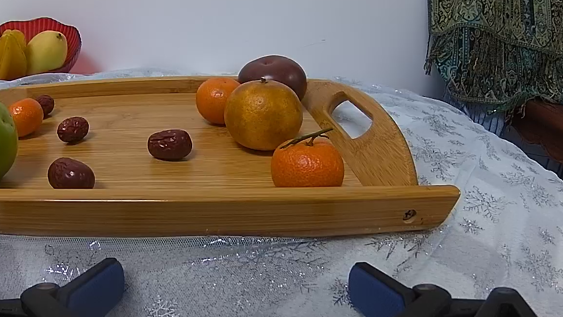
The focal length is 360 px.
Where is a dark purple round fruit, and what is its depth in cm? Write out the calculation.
Position in the image: (280, 69)
Opposite edges: (245, 65), (306, 82)
Span in the image = √((306 − 245)² + (82 − 65)²) = 63 px
True span ≈ 5.7 cm
Depth = focal length × true span ÷ span in the image = 360 × 5.7 ÷ 63 = 32.6 cm
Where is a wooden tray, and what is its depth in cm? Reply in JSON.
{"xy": [218, 191], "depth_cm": 16.0}
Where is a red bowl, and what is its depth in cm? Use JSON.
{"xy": [32, 27], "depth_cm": 59.1}
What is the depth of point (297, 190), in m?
0.163
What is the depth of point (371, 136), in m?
0.229
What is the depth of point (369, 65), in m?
0.687
